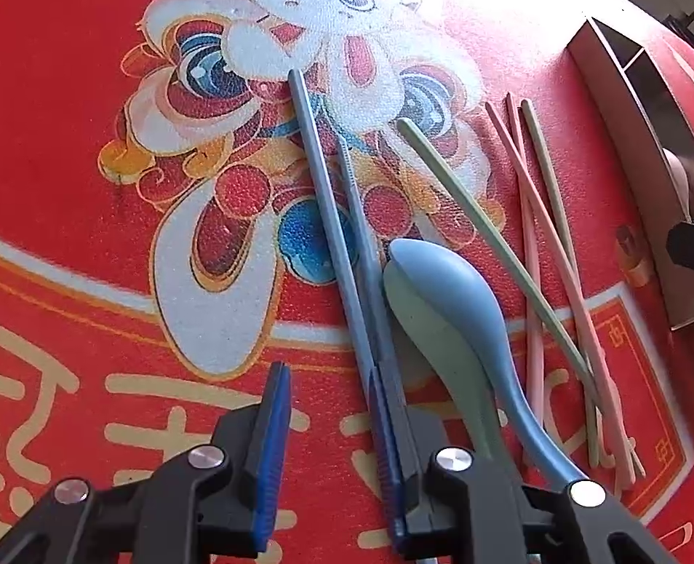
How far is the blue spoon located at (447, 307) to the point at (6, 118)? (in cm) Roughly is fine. around 22 cm
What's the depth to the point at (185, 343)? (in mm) around 155 mm
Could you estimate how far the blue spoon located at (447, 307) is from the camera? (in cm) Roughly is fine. around 17 cm
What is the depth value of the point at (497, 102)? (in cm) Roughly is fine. around 26 cm
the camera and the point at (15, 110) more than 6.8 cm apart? yes
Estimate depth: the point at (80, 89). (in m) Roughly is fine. around 0.18 m
